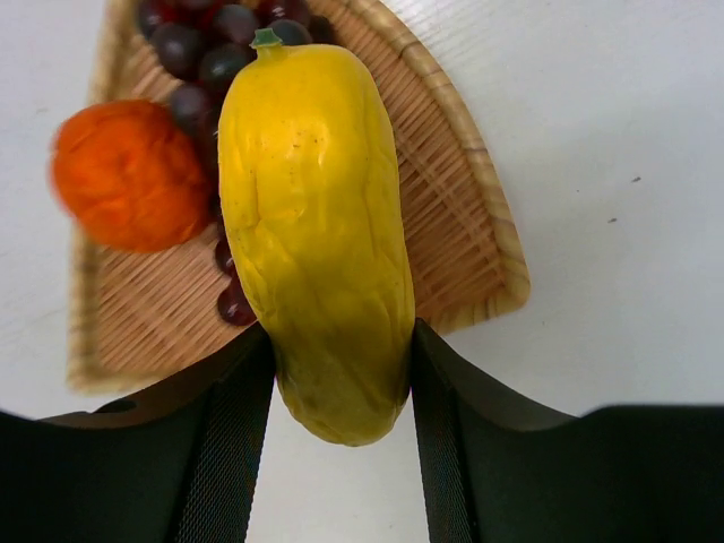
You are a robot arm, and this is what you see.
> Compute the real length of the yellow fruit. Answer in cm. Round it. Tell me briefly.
Best guess, 11 centimetres.
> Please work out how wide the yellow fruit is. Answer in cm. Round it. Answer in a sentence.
I'd estimate 4 centimetres.
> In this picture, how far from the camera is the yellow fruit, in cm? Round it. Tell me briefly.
10 centimetres from the camera.
